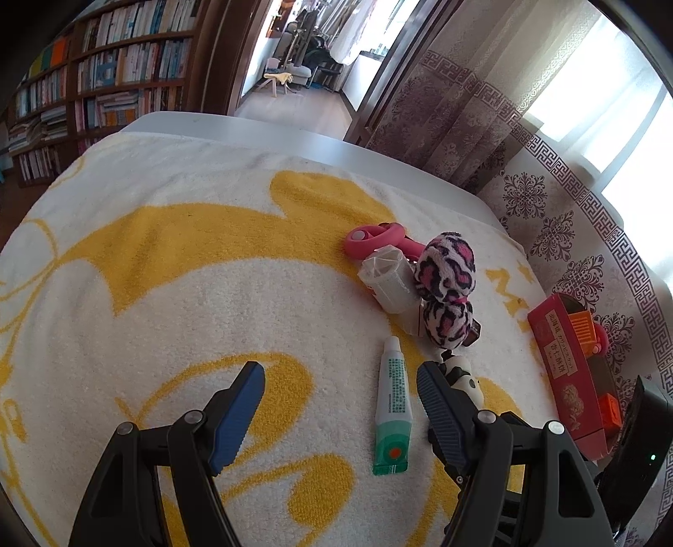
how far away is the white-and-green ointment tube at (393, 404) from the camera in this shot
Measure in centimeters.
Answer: 15.0 cm
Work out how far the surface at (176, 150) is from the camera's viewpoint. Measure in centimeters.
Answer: 23.5 cm
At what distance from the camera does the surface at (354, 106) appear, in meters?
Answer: 2.848 m
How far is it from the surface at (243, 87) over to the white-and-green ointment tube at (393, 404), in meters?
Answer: 2.757 m
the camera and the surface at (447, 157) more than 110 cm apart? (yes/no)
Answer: No
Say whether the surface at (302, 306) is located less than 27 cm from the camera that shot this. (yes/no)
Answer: Yes
